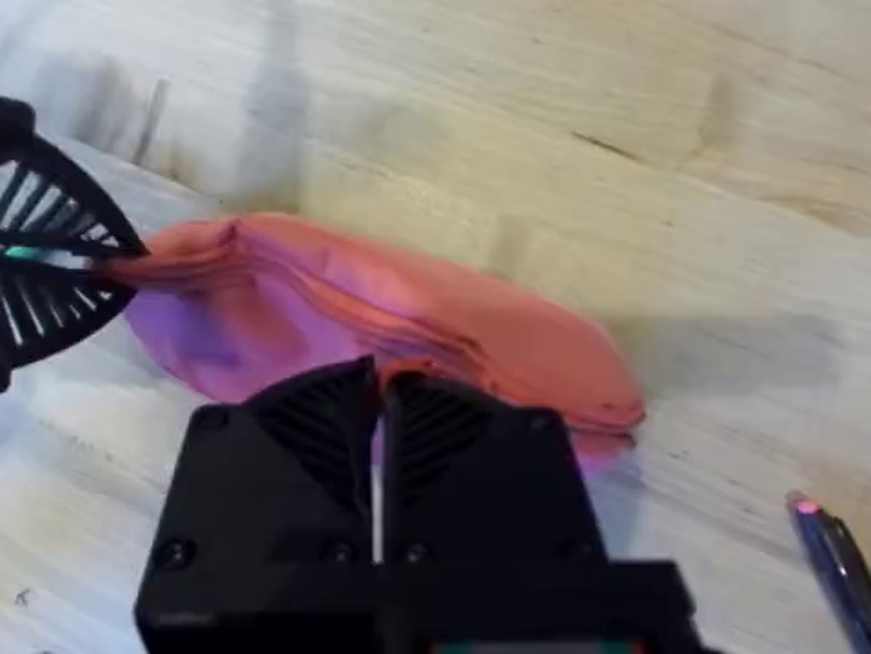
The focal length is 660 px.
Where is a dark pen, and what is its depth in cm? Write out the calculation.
Position in the image: (842, 558)
Opposite edges: (821, 583), (865, 562)
Apparent span = sqrt((865 - 821)^2 + (583 - 562)^2) = 49 px
Actual span: about 1.8 cm
Distance from the camera = focal length * actual span / apparent span = 660 * 1.8 / 49 = 24.2 cm
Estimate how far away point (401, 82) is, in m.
0.31
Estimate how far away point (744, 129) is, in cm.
28.6
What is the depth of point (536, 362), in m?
0.23
